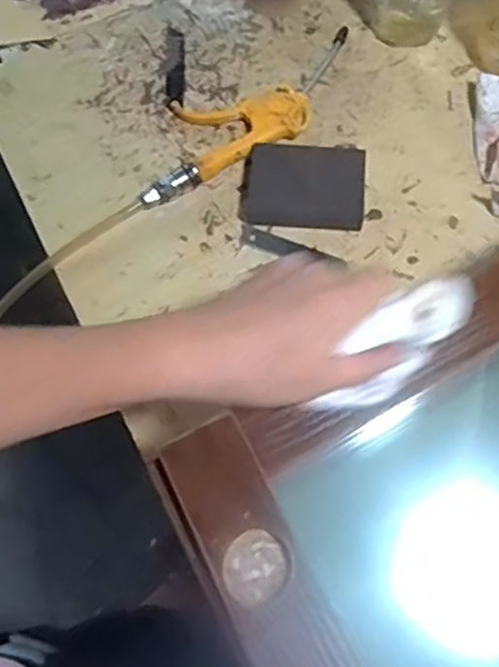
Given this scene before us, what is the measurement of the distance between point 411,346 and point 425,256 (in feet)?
0.660

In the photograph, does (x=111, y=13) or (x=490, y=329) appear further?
(x=111, y=13)

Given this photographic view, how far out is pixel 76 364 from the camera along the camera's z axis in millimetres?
364

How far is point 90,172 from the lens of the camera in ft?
1.991

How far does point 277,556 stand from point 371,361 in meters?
0.113

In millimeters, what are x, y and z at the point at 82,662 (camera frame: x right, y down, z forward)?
(-239, 473, 1138)

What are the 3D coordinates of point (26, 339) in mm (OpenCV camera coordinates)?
(-114, -1, 371)

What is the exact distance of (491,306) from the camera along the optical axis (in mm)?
402

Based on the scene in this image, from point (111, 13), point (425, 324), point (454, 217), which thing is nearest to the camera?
point (425, 324)

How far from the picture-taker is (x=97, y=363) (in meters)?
0.365

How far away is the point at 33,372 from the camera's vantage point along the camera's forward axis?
0.361 metres

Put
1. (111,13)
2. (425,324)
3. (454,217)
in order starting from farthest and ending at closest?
(111,13) > (454,217) > (425,324)

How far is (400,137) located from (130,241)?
263 millimetres

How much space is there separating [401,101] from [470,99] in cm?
6.6

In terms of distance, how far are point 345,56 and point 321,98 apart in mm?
54

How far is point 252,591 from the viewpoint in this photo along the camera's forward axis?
0.379 meters

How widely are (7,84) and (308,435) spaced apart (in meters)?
0.467

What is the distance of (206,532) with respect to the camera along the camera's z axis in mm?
379

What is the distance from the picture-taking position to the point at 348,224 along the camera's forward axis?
0.568 metres

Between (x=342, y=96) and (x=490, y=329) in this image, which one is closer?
(x=490, y=329)

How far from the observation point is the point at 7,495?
4.590 ft

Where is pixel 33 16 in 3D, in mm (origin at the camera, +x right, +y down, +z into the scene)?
(-221, -326, 672)

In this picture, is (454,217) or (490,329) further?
(454,217)
